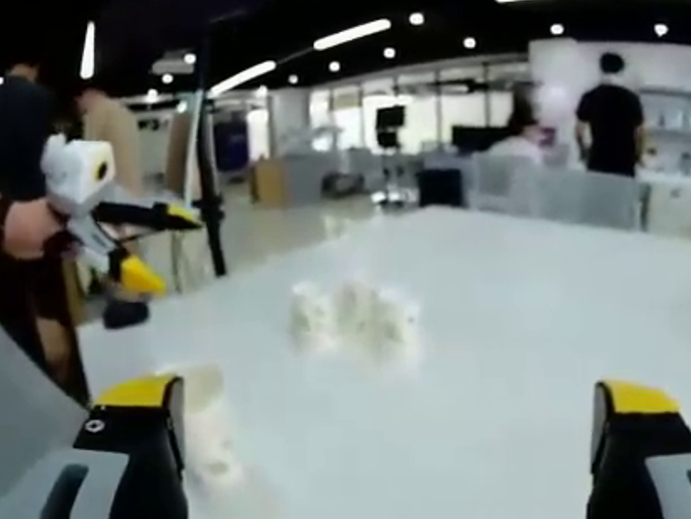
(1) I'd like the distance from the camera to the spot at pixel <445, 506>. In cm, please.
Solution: 23 cm from the camera.
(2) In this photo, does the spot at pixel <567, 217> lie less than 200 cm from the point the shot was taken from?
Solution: Yes.
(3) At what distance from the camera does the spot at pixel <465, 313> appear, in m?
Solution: I'd say 0.54 m.
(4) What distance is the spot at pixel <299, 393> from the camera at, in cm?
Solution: Looks like 40 cm.
